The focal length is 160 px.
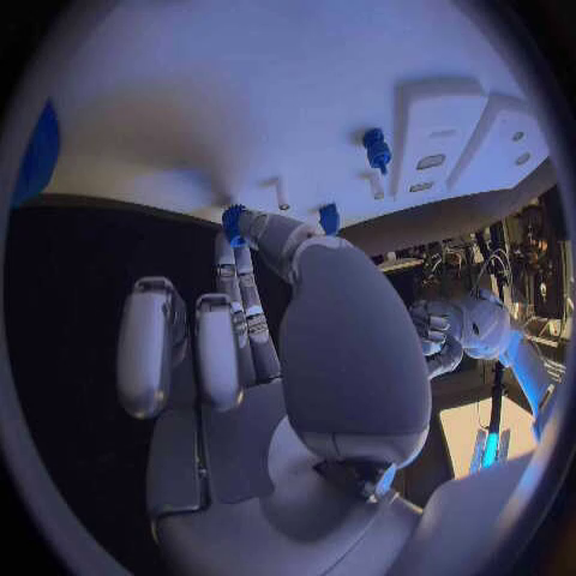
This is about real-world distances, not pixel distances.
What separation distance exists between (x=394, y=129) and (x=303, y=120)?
56 millimetres

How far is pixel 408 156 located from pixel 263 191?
10.9 centimetres

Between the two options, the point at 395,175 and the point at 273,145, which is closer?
the point at 273,145

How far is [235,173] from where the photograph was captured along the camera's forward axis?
9.2 centimetres

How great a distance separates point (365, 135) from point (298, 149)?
0.136ft

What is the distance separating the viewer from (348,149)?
84 mm

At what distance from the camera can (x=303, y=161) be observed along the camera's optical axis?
9.2 centimetres

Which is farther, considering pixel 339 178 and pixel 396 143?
pixel 339 178

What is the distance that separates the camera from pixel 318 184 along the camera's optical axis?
119 mm

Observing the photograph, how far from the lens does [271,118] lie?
0.06 meters

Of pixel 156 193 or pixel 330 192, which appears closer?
pixel 156 193

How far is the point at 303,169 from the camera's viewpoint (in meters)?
0.10

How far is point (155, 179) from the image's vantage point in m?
0.07

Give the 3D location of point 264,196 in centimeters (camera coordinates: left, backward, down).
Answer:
(1.6, -12.5, -6.1)

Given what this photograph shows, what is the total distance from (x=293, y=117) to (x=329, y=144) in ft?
0.10

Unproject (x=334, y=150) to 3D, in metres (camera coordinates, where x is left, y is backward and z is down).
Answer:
(-0.031, -0.085, -0.069)

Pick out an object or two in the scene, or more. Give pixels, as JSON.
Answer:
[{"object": "small blue peg", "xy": [234, 221]}]

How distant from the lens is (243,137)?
68mm
